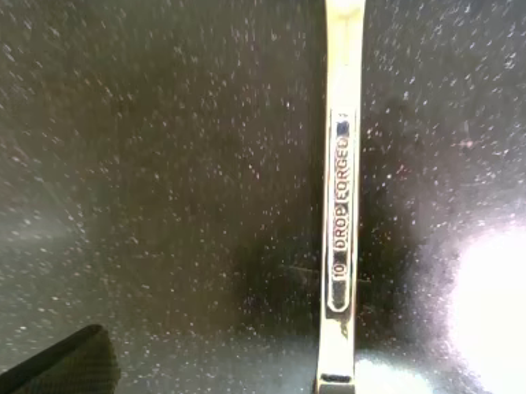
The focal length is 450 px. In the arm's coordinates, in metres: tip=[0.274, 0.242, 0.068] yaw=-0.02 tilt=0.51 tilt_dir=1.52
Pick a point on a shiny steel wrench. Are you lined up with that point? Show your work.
Shiny steel wrench: at (337, 372)
Spot straight below the gripper: (326, 302)
Gap right in the picture ≈ 0.003 m
Gap up in the picture ≈ -0.025 m
Picture right, in the arm's axes = (cos(yaw), sin(yaw)) = (cos(-0.02), sin(-0.02)) = (1.000, -0.020)
Picture up, in the arm's axes = (-sin(yaw), cos(yaw)) = (0.020, 1.000)
Move = gap right × picture right + gap up × picture up = 0.003 × (1.000, -0.020) + (-0.025) × (0.020, 1.000) = (0.003, -0.025) m
Goal = tip + move = (0.274, 0.242) + (0.003, -0.025) = (0.277, 0.217) m
Distance to move = √(0.003² + (-0.025)²) = 0.025 m
Lined up (within 0.02 m)? 0.025 ≥ 0.02, so no
